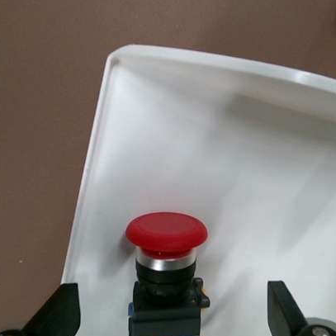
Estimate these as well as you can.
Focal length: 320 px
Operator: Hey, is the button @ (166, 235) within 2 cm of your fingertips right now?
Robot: no
